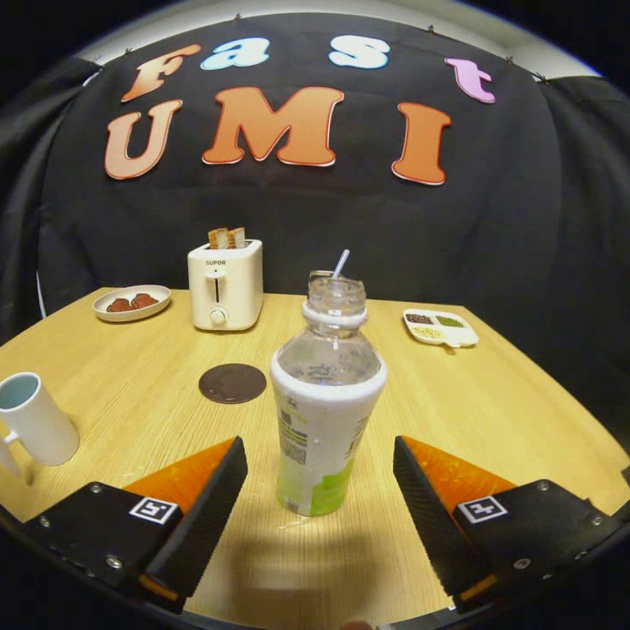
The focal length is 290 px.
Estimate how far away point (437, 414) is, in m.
0.315
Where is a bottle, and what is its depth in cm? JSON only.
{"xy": [323, 411], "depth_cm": 12.1}
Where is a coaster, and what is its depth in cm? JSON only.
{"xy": [232, 383], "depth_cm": 33.9}
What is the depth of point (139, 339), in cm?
43.0
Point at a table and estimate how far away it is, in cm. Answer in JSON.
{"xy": [508, 411], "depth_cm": 31.4}
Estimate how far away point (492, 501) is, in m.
0.064
